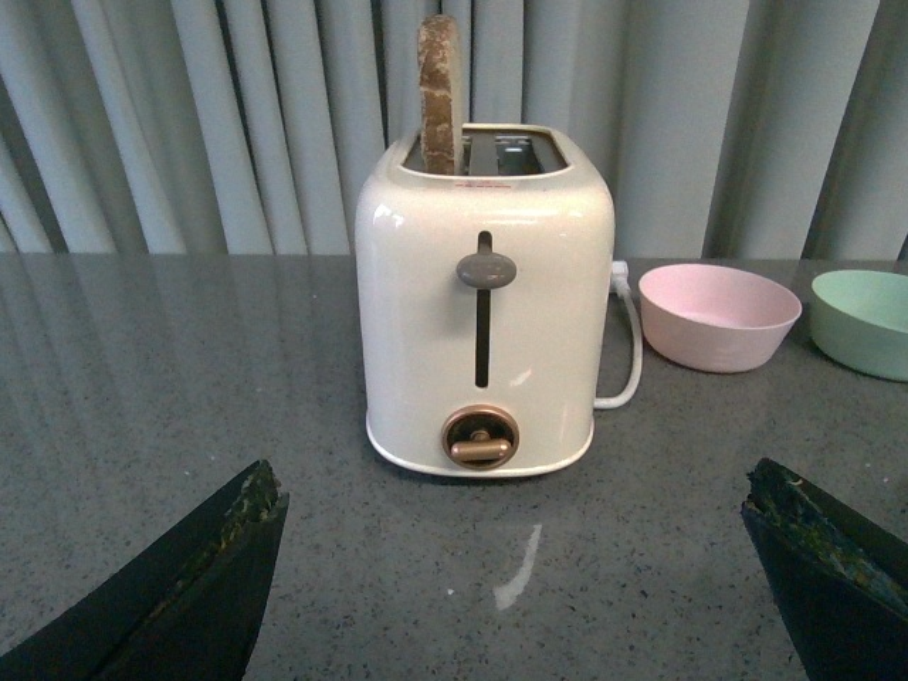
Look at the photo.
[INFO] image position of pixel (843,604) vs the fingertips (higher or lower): lower
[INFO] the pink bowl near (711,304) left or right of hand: right
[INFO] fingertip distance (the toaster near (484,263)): 5.2 in
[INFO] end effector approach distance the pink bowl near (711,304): 14.2 in
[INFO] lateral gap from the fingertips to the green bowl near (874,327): 11.1 in to the right
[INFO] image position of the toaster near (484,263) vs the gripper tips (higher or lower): higher
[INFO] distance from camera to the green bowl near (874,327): 15.3 in
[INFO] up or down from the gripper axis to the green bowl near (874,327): down
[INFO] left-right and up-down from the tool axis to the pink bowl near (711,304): 8.4 in to the right, then 5.5 in down
